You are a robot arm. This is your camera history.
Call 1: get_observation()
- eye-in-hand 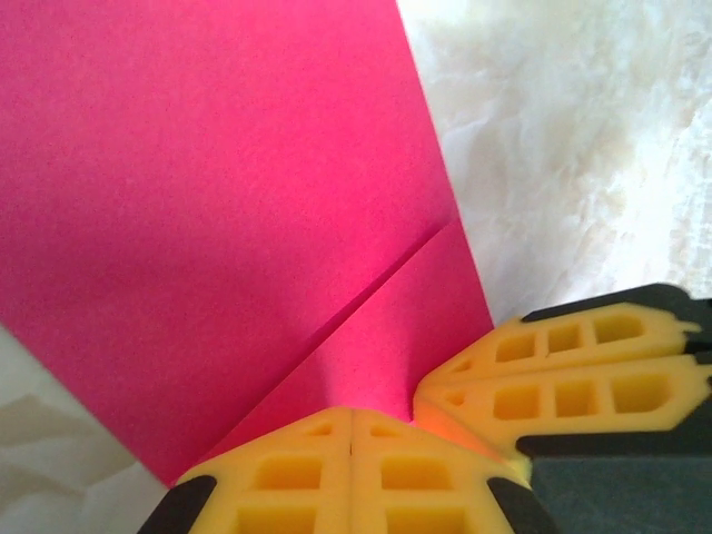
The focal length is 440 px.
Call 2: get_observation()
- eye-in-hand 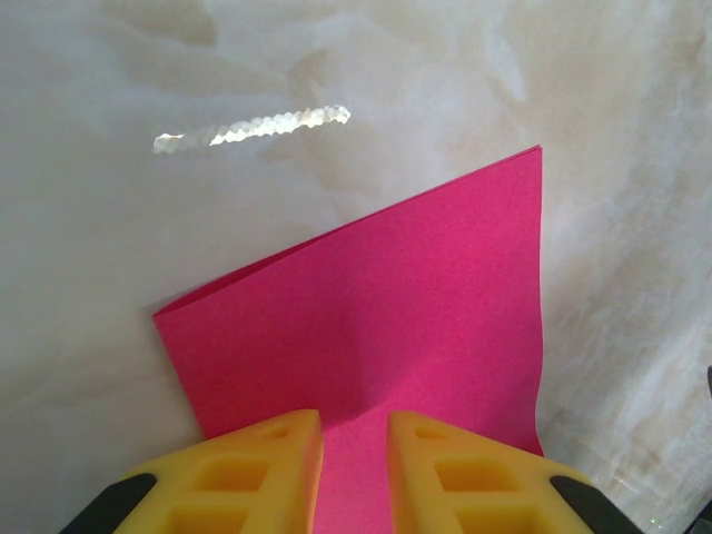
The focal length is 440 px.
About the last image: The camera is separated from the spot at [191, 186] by 0.065 m.
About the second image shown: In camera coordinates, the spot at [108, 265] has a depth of 0.062 m.
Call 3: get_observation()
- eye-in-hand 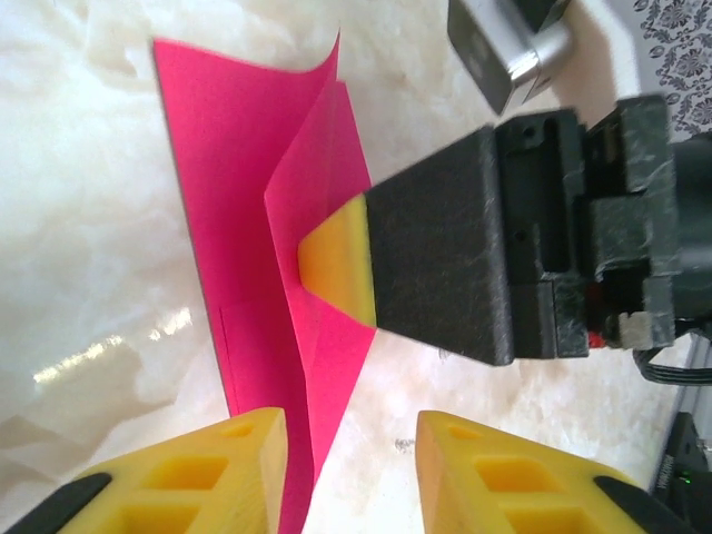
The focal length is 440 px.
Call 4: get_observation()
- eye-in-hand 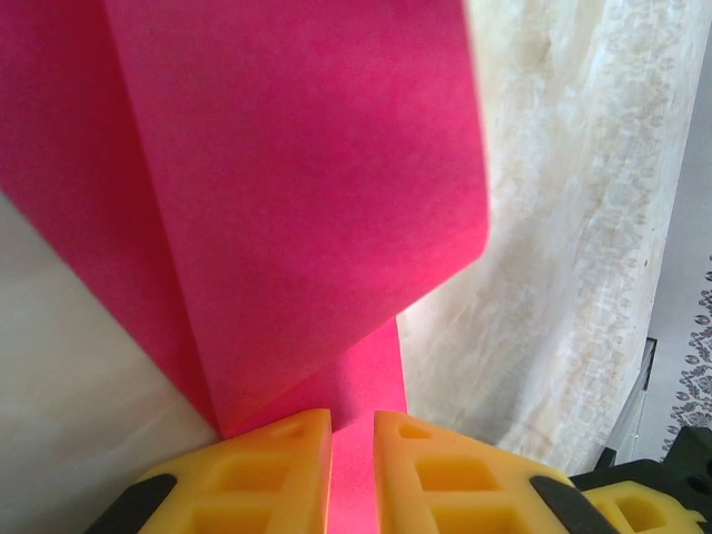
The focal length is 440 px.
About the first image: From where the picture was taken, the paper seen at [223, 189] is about 0.080 m away.
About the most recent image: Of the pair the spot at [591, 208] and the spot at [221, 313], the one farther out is the spot at [591, 208].
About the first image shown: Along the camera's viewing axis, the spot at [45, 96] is 0.061 m out.
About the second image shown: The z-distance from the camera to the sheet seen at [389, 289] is 0.091 m.
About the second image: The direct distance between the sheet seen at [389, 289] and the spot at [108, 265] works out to 0.052 m.
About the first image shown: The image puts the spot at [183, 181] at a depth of 0.075 m.
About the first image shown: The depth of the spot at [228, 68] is 0.077 m.
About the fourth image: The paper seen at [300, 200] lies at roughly 0.074 m from the camera.
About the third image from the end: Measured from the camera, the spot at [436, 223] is 0.093 m away.
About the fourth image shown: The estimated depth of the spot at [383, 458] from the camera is 0.071 m.
